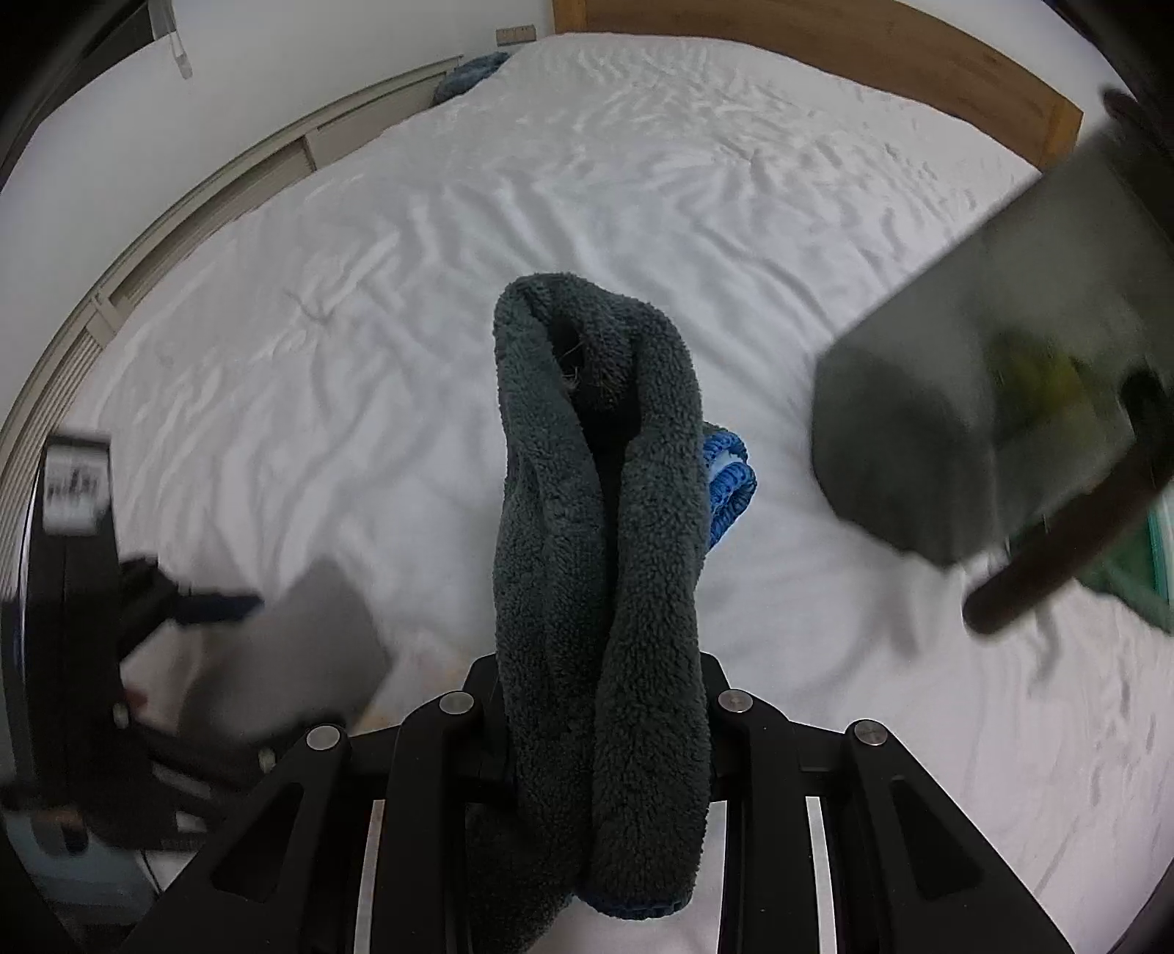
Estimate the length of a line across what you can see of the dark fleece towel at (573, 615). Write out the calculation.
Actual size ≈ 3.3 cm
Edge pixels: (495, 612), (696, 622)
Apparent size = √((696 − 495)² + (622 − 612)²) = 201 px
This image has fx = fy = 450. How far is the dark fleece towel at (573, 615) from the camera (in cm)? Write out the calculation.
Distance = focal length × actual size / apparent size = 450 × 3.3 / 201 = 7.4 cm
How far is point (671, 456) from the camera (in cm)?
7.6
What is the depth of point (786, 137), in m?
0.265
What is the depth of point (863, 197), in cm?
24.9
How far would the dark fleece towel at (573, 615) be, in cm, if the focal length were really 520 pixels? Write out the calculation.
Distance = focal length × actual size / apparent size = 520 × 3.3 / 201 = 8.5 cm
